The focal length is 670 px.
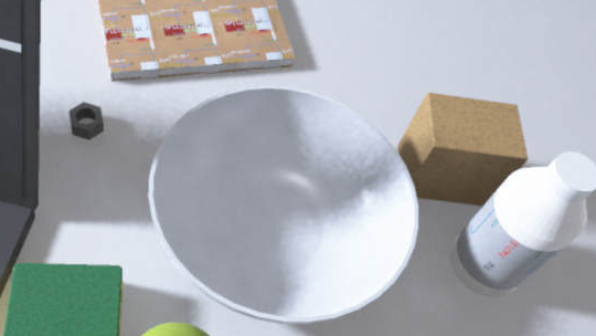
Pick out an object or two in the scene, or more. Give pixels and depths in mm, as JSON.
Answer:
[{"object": "bottle", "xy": [524, 224], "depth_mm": 460}, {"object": "bowl", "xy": [283, 205], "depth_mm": 539}, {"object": "nut", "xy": [86, 113], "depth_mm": 546}]

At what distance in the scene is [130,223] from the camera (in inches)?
19.96

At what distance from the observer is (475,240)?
0.509 m

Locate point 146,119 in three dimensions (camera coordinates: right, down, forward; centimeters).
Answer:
(-12.8, -4.1, 56.3)

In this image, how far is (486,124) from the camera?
21.08 inches

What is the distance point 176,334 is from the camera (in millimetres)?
410

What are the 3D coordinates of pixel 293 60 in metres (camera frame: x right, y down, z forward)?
(-0.005, -0.100, 0.634)

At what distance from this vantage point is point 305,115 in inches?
21.60

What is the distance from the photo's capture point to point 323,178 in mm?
553

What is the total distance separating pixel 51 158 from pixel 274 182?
18.0 cm

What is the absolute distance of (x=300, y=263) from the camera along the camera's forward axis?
1.686 feet

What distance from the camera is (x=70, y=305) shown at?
0.433 metres
